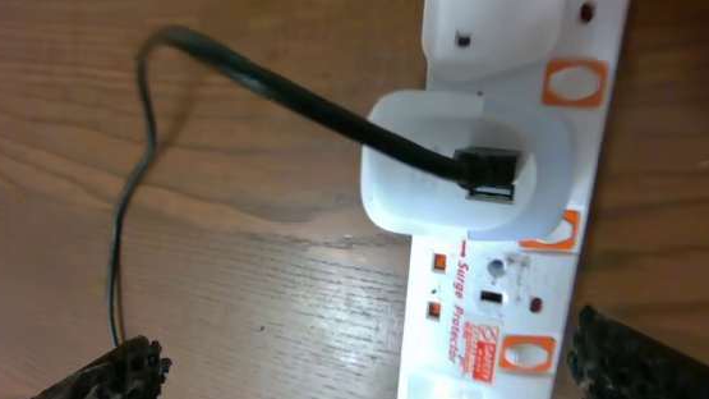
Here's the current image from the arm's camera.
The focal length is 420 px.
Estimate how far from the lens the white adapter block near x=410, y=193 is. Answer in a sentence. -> Along the camera's viewing axis, the white adapter block near x=410, y=193 is 5.5 inches out.
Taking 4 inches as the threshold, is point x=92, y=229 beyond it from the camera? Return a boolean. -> true
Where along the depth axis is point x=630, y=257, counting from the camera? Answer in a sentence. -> Point x=630, y=257 has a depth from the camera of 6.9 inches.
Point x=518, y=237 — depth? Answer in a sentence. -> Point x=518, y=237 sits 5.4 inches from the camera.
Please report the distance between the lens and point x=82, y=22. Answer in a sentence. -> The distance between the lens and point x=82, y=22 is 9.8 inches.
